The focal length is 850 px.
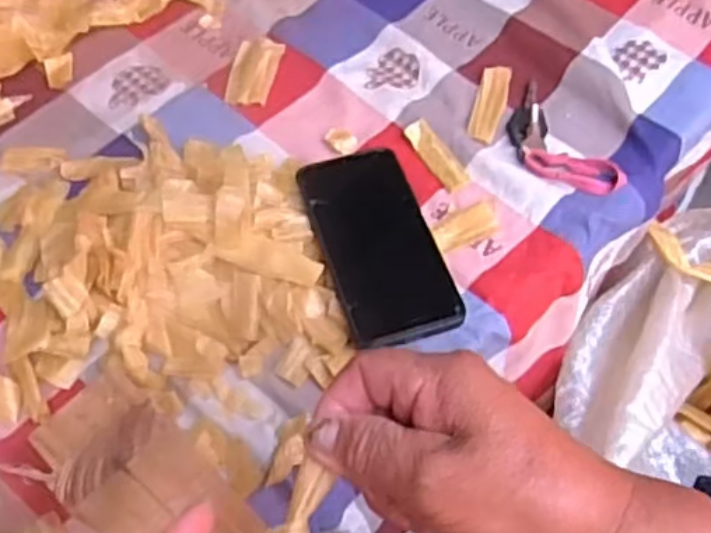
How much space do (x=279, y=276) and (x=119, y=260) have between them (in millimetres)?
106

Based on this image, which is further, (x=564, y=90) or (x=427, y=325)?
(x=564, y=90)

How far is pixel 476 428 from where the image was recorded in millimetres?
311

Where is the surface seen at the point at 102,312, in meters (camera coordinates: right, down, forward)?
(-0.167, 0.031, 0.575)

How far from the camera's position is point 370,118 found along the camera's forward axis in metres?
0.665

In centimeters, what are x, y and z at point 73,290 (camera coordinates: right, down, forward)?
(-18.5, 1.6, 57.5)

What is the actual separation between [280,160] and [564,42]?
9.71 inches

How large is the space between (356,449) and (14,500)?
30.2 cm

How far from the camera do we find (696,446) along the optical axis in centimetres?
66.3

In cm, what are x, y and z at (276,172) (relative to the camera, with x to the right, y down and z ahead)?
(-5.8, -6.9, 63.6)

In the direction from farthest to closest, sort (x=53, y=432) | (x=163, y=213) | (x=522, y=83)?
(x=522, y=83) > (x=163, y=213) > (x=53, y=432)

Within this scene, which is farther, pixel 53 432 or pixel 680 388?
pixel 680 388

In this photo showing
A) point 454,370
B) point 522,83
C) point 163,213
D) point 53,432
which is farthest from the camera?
point 522,83

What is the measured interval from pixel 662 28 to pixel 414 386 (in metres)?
0.479

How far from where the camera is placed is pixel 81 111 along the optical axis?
704mm

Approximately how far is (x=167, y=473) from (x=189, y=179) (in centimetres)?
23.9

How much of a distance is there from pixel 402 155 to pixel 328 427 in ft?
1.125

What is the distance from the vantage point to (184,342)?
1.892 ft

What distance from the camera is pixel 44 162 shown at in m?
0.668

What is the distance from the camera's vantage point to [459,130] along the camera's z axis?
0.648m

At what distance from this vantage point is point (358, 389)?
34.4cm

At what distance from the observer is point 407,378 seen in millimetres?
333

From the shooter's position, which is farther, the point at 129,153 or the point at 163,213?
the point at 129,153
